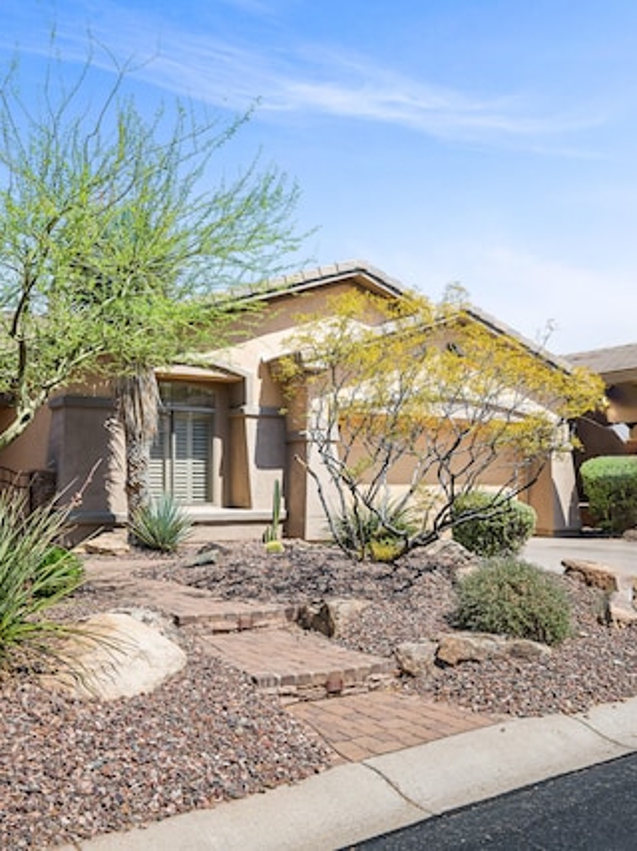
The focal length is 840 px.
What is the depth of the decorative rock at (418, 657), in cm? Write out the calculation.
Edges: (394, 656), (436, 656)
Actual size ≈ 34.6 cm
Size in pixels = 436 - 394 = 42 px
Distance from the camera = focal length · actual size / size in pixels = 840 · 34.6 / 42 = 692.0 cm
